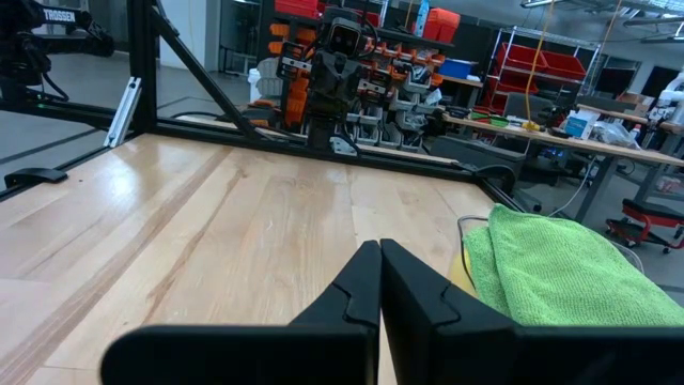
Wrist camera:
Prompt: Calculate the distance from pixel 208,174 to pixel 276,253. Use cm. Answer in a sentence.
Response: The direct distance between pixel 208,174 and pixel 276,253 works out to 24 cm.

Prompt: Calculate the distance from pixel 320,185 to pixel 445,108. Use cm. Answer in a sentence.
Response: The direct distance between pixel 320,185 and pixel 445,108 works out to 216 cm.

Prompt: Calculate the distance from pixel 496,99 to pixel 468,92. Use cm. Answer in a sentence.
Response: The direct distance between pixel 496,99 and pixel 468,92 works out to 34 cm.

Prompt: From where this photo was taken, how far away is pixel 320,185? Use cm. Answer in a sentence.
Response: Pixel 320,185 is at a depth of 61 cm.

Prompt: Can you tell me whether pixel 276,253 or pixel 208,174 is closer to the camera? Answer in a sentence.
Response: Of pixel 276,253 and pixel 208,174, the camera is closer to pixel 276,253.

Prompt: Please report the distance between the lens and pixel 658,184. Use cm. Answer in a sentence.
Response: The range from the camera to pixel 658,184 is 290 cm.

Prompt: Is pixel 445,108 less than 300 cm from the camera? Reply YES or NO.
Response: YES

